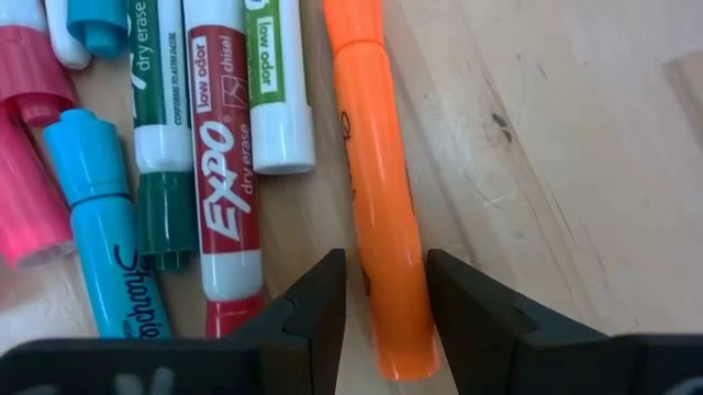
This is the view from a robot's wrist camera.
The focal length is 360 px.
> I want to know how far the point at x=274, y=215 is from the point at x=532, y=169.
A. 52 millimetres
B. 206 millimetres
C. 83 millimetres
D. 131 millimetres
C.
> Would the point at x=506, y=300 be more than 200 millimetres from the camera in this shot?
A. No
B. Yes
A.
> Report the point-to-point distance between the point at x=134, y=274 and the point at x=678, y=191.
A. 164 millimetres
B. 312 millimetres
A.
